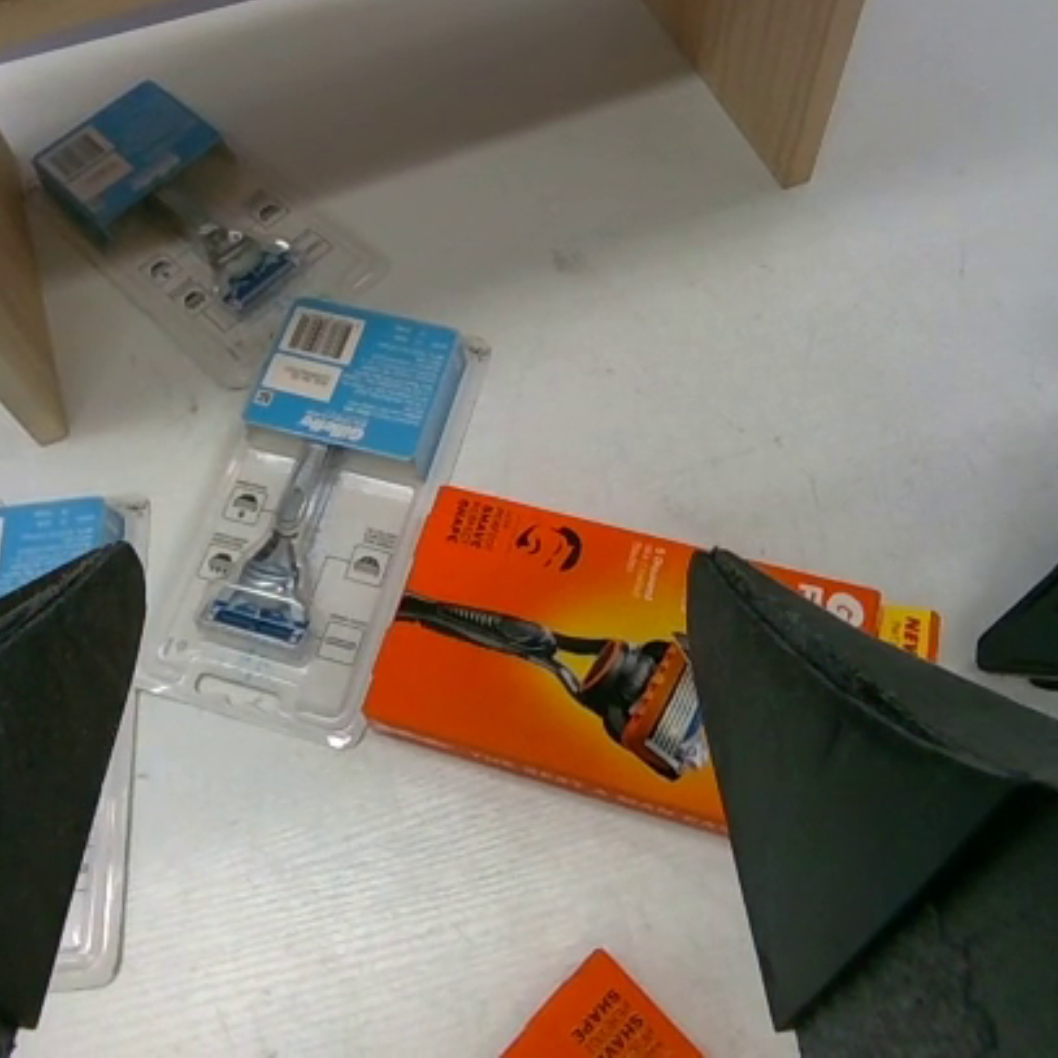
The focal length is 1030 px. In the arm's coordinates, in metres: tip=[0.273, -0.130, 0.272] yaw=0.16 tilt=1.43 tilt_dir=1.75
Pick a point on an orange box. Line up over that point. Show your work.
Orange box: at (599, 1017)
Where the gripper would land: (497, 859)
Error right in the picture ≈ 0.033 m
Error up in the picture ≈ -0.051 m
Picture right, in the arm's axes = (cos(yaw), sin(yaw)) = (cos(0.16), sin(0.16)) = (0.987, 0.159)
Picture up, in the arm's axes = (-sin(yaw), cos(yaw)) = (-0.159, 0.987)
Move = error right × picture right + error up × picture up = 0.033 × (0.987, 0.159) + (-0.051) × (-0.159, 0.987) = (0.041, -0.045) m
Goal = tip + move = (0.273, -0.130) + (0.041, -0.045) = (0.314, -0.175) m
Length of the move = √(0.041² + (-0.045)²) = 0.061 m
Lined up before moving (within 0.02 m)? 0.061 ≥ 0.02, so no
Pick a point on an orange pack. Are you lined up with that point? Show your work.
Orange pack: at (529, 656)
Where the gripper would land: (497, 859)
Error right in the picture ≈ 0.013 m
Error up in the picture ≈ 0.067 m
Picture right, in the arm's axes = (cos(yaw), sin(yaw)) = (cos(0.16), sin(0.16)) = (0.987, 0.159)
Picture up, in the arm's axes = (-sin(yaw), cos(yaw)) = (-0.159, 0.987)
Move = error right × picture right + error up × picture up = 0.013 × (0.987, 0.159) + 0.067 × (-0.159, 0.987) = (0.002, 0.068) m
Goal = tip + move = (0.273, -0.130) + (0.002, 0.068) = (0.275, -0.062) m
Length of the move = √(0.002² + 0.068²) = 0.068 m
Lined up (within 0.02 m)? 0.068 ≥ 0.02, so no
